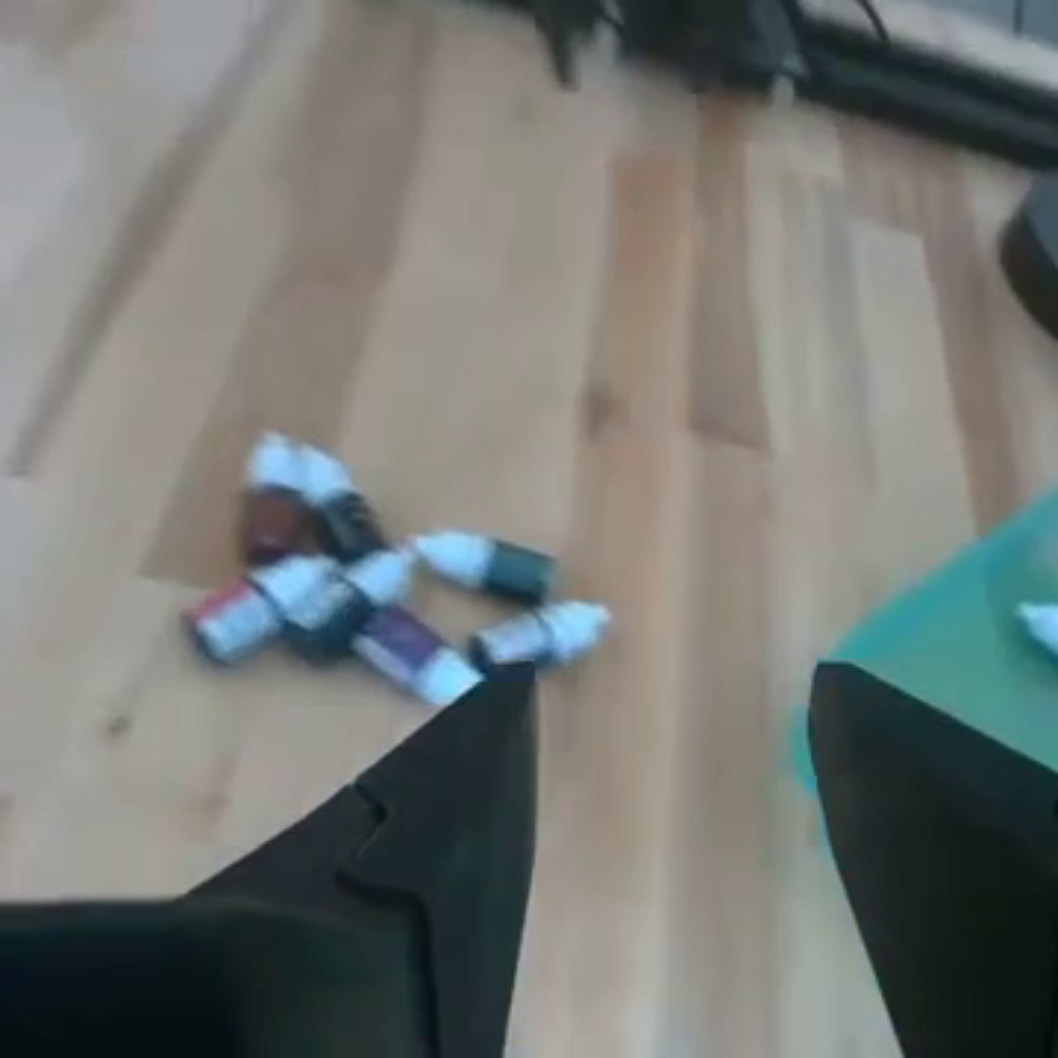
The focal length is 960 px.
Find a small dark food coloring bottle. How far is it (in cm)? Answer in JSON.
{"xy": [330, 615], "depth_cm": 28.8}
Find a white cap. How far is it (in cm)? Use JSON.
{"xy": [454, 553], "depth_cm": 31.6}
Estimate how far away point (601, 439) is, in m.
0.379
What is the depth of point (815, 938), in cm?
28.9
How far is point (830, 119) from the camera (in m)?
0.566
